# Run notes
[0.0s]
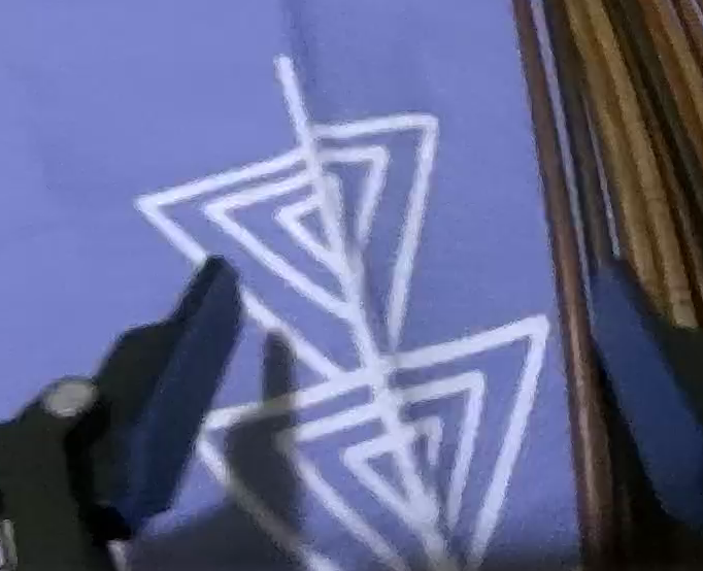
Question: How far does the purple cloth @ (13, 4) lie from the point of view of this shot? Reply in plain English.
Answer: The purple cloth @ (13, 4) lies at roughly 8.0 in from the camera.

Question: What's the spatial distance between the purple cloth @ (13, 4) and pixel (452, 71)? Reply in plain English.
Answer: The segment joining the purple cloth @ (13, 4) and pixel (452, 71) has a length of 6.7 in.

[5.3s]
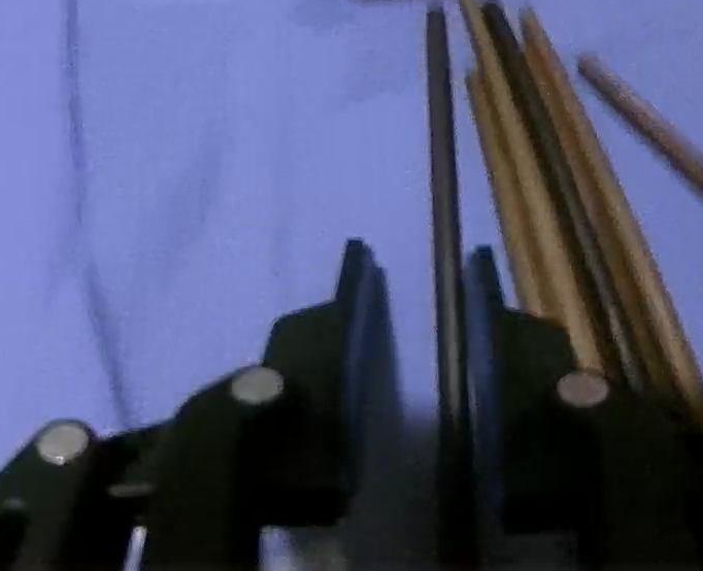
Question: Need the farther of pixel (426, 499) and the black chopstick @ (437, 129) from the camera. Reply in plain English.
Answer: Of pixel (426, 499) and the black chopstick @ (437, 129), the one with the larger depth is the black chopstick @ (437, 129).

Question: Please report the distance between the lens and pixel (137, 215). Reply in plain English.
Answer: In camera coordinates, pixel (137, 215) has a depth of 5.5 in.

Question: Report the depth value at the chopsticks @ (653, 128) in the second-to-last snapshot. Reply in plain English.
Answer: The photo places the chopsticks @ (653, 128) in the second-to-last snapshot at a depth of 6.2 in.

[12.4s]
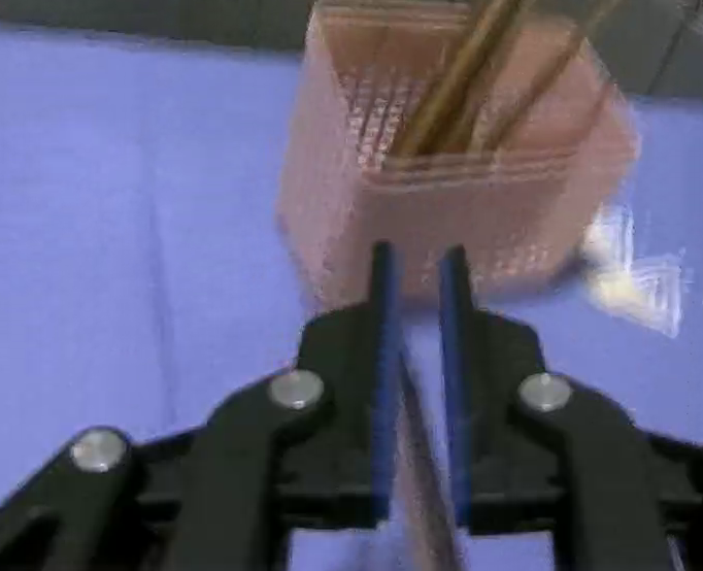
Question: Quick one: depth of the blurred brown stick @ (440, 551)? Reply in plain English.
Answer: From the lens, the blurred brown stick @ (440, 551) is about 10.1 in away.

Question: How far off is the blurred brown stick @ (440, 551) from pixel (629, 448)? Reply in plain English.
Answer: The 3D distance between pixel (629, 448) and the blurred brown stick @ (440, 551) comes to 8.2 in.

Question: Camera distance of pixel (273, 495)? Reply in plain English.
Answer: In this image, the depth of pixel (273, 495) is roughly 2.9 in.

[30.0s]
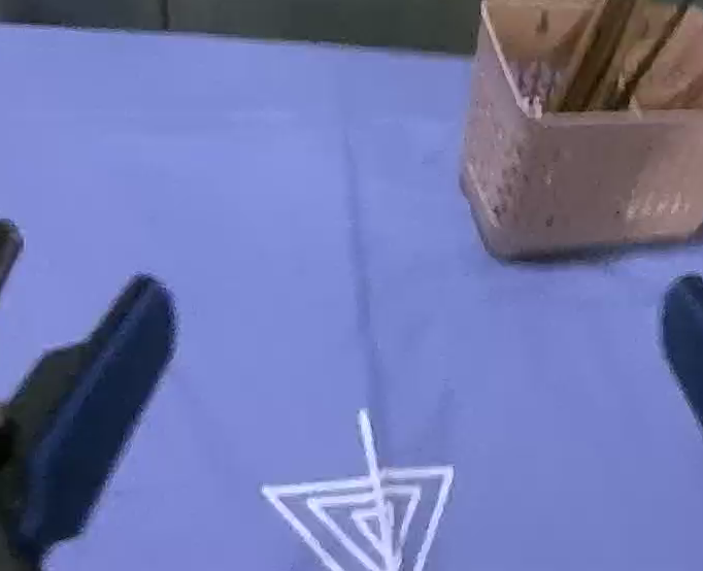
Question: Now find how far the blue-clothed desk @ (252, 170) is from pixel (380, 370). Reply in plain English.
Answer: The real-world distance between pixel (380, 370) and the blue-clothed desk @ (252, 170) is approximately 6.4 in.

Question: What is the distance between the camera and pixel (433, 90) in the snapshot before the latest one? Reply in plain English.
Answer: The distance between the lens and pixel (433, 90) in the snapshot before the latest one is 12.1 in.

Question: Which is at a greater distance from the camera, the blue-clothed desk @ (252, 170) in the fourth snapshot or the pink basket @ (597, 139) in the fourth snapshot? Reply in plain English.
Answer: Between the pink basket @ (597, 139) in the fourth snapshot and the blue-clothed desk @ (252, 170) in the fourth snapshot, the one that lies farther from the camera is the blue-clothed desk.

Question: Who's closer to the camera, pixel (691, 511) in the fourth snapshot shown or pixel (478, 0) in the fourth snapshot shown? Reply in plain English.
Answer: For pixel (691, 511) in the fourth snapshot shown versus pixel (478, 0) in the fourth snapshot shown, closer to the camera is pixel (691, 511) in the fourth snapshot shown.

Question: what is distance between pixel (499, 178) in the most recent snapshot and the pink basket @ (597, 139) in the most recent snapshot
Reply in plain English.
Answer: Measured in 3D, the distance from pixel (499, 178) in the most recent snapshot to the pink basket @ (597, 139) in the most recent snapshot is 2.3 in.

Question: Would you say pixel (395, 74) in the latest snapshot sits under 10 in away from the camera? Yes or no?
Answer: No

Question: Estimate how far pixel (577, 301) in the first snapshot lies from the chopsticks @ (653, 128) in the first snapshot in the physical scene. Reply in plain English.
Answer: The actual distance between the chopsticks @ (653, 128) in the first snapshot and pixel (577, 301) in the first snapshot is close to 2.2 in.

